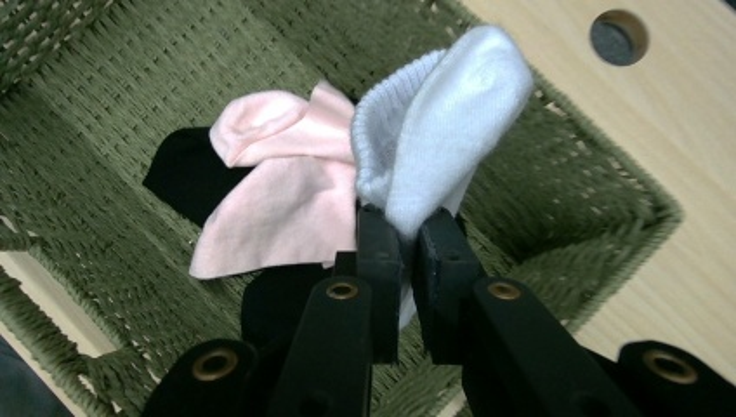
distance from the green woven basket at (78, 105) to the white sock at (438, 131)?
32.8 cm
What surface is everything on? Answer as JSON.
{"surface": "light wood tabletop"}
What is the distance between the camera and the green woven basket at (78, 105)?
29.6 cm
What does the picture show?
A gripper is holding a pale sock above a woven basket containing pink and black fabric items.
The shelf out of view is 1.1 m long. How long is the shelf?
1.1 m
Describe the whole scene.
A black gripper holds a pale blue-white sock over a green woven basket. Inside the basket are a folded light pink sock and some black fabric items. The basket sits on a light wood surface with a round hole in it.
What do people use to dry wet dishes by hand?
A dish towel
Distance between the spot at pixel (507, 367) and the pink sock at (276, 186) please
21.8 cm
